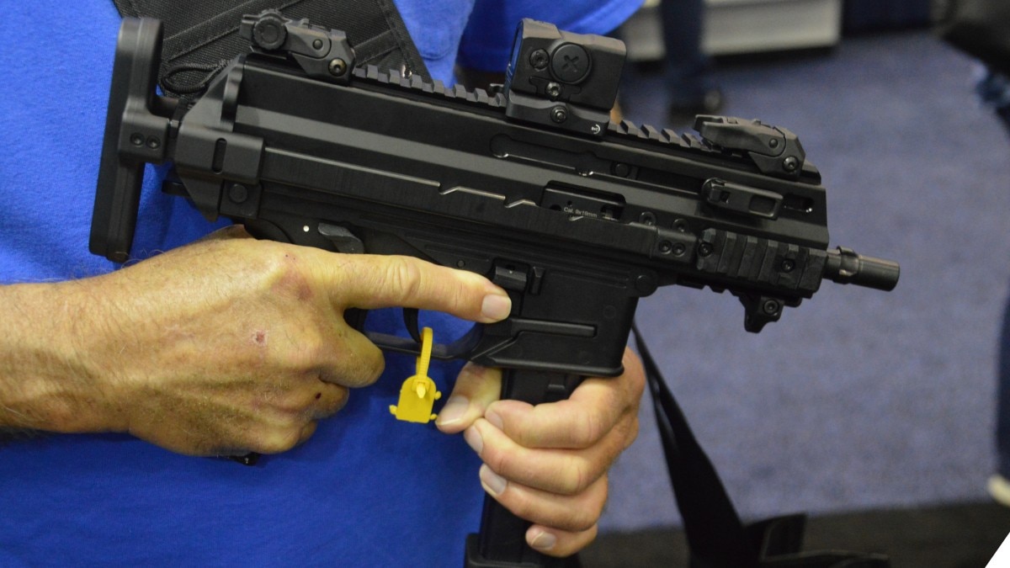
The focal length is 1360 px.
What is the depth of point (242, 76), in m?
0.575
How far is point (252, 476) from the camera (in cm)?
62.8
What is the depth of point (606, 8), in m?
0.721
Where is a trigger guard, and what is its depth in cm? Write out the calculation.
Pixel: (436, 348)
Opposite edges: (364, 336), (478, 343)
Size in the image = sqrt((478 - 364)^2 + (343 - 336)^2) = 114 px
Real size ≈ 5.4 cm
Distance from the camera = focal length * real size / size in the image = 1360 * 5.4 / 114 = 64.4 cm
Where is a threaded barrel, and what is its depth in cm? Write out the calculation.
Pixel: (860, 270)
Opposite edges: (825, 262), (897, 278)
Size in the image = sqrt((897 - 825)^2 + (278 - 262)^2) = 74 px
Real size ≈ 3.5 cm
Distance from the camera = focal length * real size / size in the image = 1360 * 3.5 / 74 = 64.3 cm
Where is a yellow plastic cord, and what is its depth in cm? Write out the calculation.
Pixel: (418, 388)
Opposite edges: (411, 422), (430, 327)
Size in the image = sqrt((430 - 411)^2 + (422 - 327)^2) = 97 px
Real size ≈ 4.4 cm
Distance from the camera = focal length * real size / size in the image = 1360 * 4.4 / 97 = 61.7 cm
